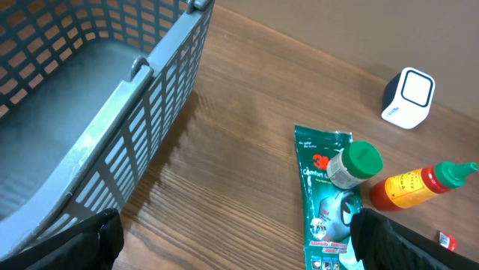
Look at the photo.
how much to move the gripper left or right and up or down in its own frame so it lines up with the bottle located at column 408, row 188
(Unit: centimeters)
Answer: Right by 28.6 centimeters, then down by 19.0 centimeters.
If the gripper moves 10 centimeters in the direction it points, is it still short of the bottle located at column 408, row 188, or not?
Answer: Yes.
